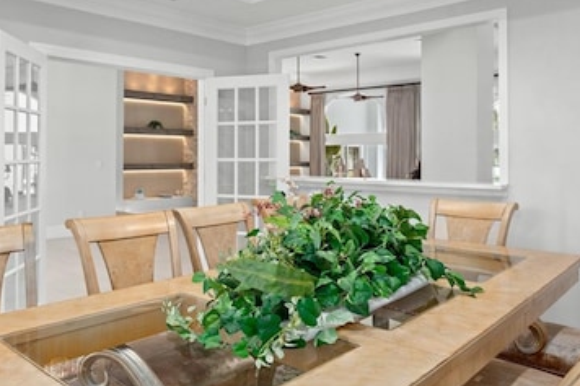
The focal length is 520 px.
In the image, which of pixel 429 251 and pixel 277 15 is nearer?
pixel 429 251

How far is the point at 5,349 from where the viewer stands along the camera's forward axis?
120 centimetres

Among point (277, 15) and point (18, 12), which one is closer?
point (18, 12)

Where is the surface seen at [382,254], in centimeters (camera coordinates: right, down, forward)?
(27, 18, 158)

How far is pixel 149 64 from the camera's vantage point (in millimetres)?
4128

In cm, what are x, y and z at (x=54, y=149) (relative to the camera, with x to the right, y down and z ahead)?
(-344, -64, 727)

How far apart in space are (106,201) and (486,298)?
6.75 m

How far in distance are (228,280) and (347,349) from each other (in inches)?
13.3

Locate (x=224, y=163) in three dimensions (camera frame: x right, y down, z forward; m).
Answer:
(-0.62, -0.28, 4.74)

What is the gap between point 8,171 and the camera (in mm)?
2962

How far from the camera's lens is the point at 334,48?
14.6 ft

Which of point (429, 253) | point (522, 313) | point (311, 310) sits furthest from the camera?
point (429, 253)

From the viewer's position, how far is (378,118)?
11.1 meters

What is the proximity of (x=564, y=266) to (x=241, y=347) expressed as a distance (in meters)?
1.56

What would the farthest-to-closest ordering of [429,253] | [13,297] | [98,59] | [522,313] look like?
[98,59], [13,297], [429,253], [522,313]

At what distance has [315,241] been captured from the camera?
1.40 m

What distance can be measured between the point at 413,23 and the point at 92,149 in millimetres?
5301

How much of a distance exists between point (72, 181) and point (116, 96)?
4.65 feet

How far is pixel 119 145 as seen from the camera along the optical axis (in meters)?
7.63

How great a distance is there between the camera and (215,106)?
467 centimetres

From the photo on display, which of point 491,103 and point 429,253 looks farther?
point 491,103

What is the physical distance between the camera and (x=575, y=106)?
10.8ft

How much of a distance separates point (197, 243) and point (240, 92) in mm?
2537
